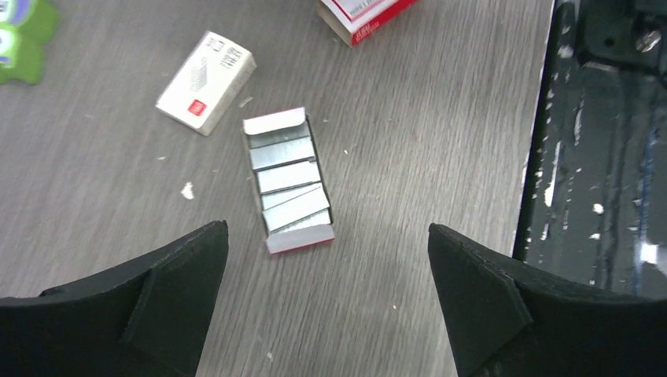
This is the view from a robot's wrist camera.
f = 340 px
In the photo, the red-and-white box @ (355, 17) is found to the right of the gripper.
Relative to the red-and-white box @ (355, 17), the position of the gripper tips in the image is lower.
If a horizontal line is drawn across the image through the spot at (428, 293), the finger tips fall above it.
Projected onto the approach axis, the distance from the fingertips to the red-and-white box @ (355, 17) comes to 13 cm.
